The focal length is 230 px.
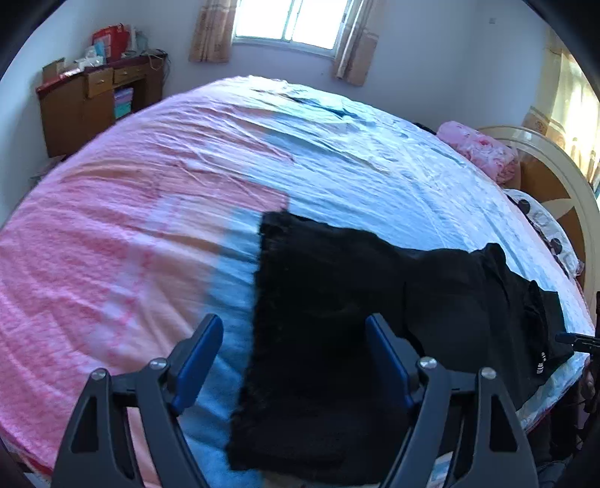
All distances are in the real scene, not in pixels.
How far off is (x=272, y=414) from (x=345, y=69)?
2275 mm

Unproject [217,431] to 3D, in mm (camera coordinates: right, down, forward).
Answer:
(-41, 94, 92)

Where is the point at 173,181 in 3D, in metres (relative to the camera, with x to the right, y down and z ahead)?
(-0.115, -0.072, 0.189)

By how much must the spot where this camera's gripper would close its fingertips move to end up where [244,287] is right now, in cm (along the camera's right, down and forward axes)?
(-3.3, -1.4, 2.2)

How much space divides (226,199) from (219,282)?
86 millimetres

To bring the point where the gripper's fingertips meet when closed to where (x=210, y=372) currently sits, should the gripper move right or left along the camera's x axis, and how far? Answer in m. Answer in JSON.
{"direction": "left", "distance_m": 0.047}

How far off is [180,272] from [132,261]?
38mm

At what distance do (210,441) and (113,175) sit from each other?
0.242 metres

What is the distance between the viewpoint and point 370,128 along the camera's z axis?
0.574 meters

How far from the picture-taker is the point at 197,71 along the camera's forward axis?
1.486 meters

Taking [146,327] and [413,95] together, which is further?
[413,95]

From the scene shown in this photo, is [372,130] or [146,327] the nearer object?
[146,327]

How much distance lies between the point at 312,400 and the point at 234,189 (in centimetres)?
18.8

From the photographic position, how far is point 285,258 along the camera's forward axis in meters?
0.126

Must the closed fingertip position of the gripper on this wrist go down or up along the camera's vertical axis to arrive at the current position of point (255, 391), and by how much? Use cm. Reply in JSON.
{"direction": "down", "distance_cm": 3.7}

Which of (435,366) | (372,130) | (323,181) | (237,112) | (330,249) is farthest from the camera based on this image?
(372,130)

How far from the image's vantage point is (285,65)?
60.89 inches

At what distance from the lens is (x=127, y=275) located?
125 millimetres

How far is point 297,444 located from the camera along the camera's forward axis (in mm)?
85

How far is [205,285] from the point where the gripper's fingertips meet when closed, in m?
0.061

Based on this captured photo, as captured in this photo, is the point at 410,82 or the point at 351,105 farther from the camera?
the point at 410,82

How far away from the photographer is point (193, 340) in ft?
0.278

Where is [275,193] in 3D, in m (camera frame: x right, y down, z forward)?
(-0.018, -0.063, 0.224)

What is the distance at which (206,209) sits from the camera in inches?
7.14

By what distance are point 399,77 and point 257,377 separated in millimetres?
2542

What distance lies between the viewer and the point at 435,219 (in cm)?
29.6

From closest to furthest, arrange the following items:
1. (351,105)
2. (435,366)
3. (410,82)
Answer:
(435,366) < (351,105) < (410,82)
